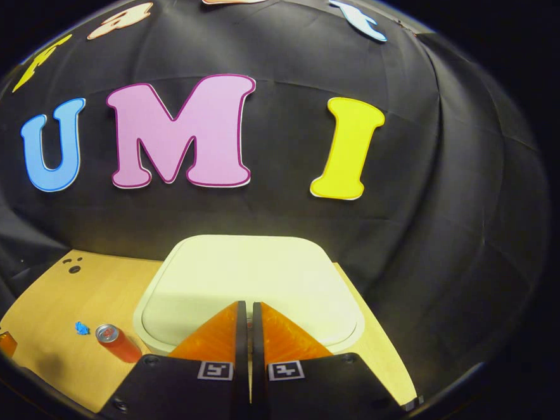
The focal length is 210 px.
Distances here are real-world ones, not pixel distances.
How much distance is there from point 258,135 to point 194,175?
0.174m

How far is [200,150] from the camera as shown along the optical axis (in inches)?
15.64

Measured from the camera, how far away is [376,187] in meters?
0.509

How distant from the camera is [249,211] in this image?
49.5 cm

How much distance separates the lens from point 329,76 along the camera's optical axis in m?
0.357

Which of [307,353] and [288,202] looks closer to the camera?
[307,353]

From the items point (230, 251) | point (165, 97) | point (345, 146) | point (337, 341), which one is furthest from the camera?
point (345, 146)

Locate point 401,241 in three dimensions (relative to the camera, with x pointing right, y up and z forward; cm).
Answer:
(42.9, -11.4, 61.1)

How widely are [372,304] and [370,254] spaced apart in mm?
267

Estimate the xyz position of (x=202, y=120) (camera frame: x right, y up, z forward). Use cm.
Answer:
(-15.3, 21.5, 36.5)

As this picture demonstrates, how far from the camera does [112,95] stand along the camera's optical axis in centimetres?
27.3

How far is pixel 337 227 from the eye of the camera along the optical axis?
0.560m

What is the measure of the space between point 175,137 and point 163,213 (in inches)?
8.96

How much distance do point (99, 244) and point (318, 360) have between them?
2.531 feet

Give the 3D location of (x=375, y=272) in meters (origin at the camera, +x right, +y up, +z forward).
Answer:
(0.371, -0.255, 0.681)

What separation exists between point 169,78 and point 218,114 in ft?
0.523

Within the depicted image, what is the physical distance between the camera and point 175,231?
19.60 inches

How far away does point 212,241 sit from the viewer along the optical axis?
267 mm

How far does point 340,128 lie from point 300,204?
0.756ft

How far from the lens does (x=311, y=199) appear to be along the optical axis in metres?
0.502

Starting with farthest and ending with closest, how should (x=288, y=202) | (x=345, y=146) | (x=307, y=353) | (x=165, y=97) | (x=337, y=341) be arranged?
(x=288, y=202) → (x=345, y=146) → (x=165, y=97) → (x=337, y=341) → (x=307, y=353)

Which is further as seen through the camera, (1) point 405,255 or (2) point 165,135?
(1) point 405,255

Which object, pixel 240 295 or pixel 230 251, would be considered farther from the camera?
pixel 230 251
